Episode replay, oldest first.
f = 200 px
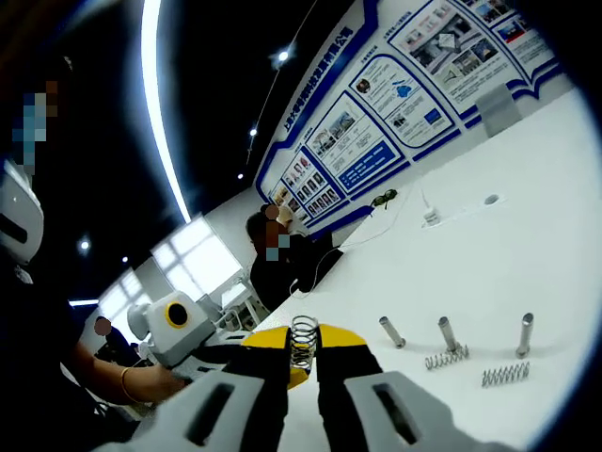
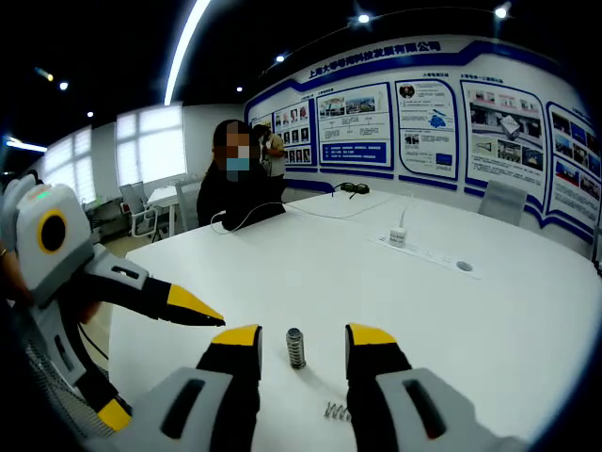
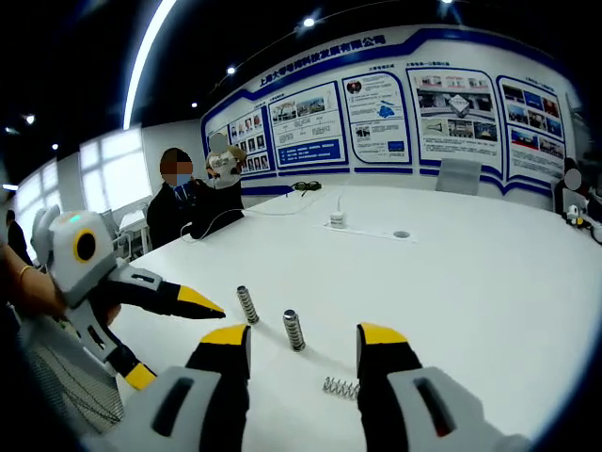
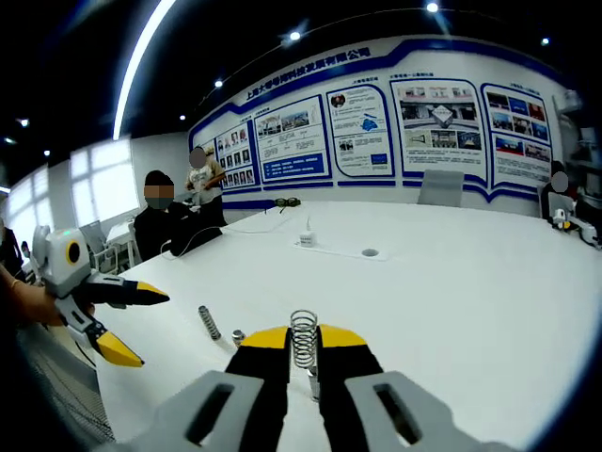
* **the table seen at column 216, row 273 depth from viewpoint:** 1.5 feet
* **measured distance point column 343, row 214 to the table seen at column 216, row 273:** 1.9 feet
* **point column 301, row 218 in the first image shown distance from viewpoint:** 14.6 feet
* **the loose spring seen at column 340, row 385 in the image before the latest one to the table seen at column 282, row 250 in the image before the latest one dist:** 1.1 feet
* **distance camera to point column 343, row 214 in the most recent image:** 2.7 feet
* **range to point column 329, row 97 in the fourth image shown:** 6.3 feet
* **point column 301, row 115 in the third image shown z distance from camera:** 7.7 feet
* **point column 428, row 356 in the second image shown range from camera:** 0.5 feet
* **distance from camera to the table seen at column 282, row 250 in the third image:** 1.5 feet
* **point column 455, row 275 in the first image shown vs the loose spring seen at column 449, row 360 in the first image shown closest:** the loose spring seen at column 449, row 360 in the first image shown
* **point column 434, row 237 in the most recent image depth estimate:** 1.6 feet
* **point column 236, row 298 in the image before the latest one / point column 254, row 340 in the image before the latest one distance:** 0.3 feet
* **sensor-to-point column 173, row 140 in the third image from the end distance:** 10.8 feet
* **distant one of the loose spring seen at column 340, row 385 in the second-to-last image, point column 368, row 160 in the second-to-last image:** point column 368, row 160 in the second-to-last image
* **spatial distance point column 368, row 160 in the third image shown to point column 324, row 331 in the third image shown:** 7.3 feet
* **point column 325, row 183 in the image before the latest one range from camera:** 8.5 feet
